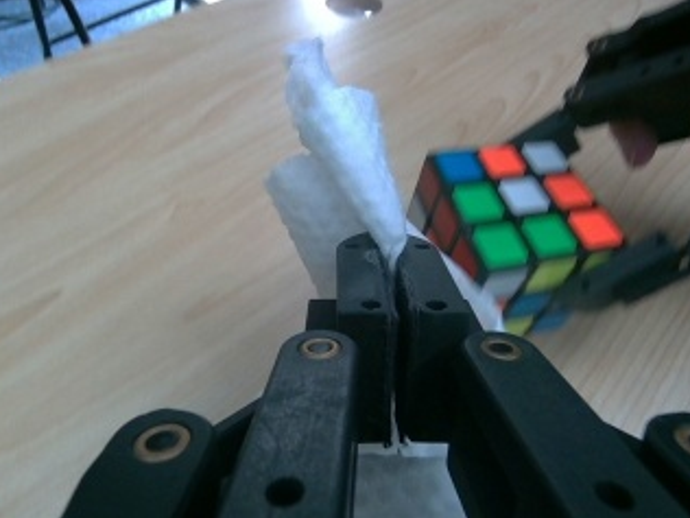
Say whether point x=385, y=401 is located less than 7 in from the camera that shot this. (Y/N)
Y
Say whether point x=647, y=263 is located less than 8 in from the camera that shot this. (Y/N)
Y
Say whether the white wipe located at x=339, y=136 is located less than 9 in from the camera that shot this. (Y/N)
Y
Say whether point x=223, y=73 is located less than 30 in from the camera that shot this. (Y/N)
Y
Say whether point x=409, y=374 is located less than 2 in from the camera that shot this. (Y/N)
N
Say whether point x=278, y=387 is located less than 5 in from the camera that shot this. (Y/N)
Y
